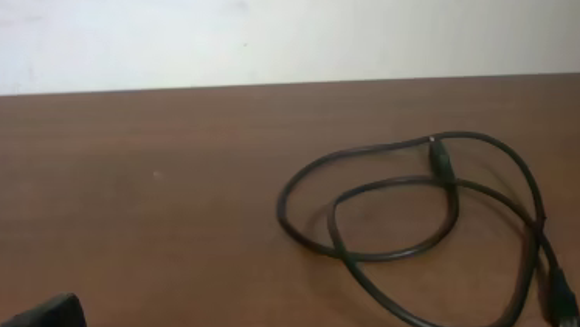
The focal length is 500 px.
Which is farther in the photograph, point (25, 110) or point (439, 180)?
point (25, 110)

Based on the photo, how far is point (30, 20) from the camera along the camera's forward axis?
1.973 ft

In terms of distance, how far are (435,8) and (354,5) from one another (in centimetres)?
9.4

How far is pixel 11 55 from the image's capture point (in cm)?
62.5

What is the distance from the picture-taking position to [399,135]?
19.59 inches

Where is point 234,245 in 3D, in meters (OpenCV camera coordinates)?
(-0.039, 0.060, 0.376)

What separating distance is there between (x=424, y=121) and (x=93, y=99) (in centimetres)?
39.0

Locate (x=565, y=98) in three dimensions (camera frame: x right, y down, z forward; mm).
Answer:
(311, -73, 539)

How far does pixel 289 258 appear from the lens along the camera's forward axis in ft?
1.184

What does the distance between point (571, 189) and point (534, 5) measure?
26.7 cm

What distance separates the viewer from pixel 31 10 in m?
0.594

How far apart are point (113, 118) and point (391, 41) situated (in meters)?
0.330

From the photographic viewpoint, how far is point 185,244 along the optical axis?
0.383 meters

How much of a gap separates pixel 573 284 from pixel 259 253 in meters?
0.212

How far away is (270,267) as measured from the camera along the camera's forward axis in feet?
1.159

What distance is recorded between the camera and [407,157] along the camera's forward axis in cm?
45.9

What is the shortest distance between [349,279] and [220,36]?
0.366 metres

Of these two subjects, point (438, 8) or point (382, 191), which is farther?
point (438, 8)

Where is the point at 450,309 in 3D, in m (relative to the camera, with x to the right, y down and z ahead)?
(0.100, 0.090, 0.307)

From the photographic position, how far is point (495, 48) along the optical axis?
58.7 centimetres

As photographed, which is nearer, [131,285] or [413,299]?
[413,299]

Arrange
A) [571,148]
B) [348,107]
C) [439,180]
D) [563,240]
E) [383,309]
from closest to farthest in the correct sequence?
[383,309], [563,240], [439,180], [571,148], [348,107]

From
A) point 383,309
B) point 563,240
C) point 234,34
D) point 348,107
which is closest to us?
point 383,309
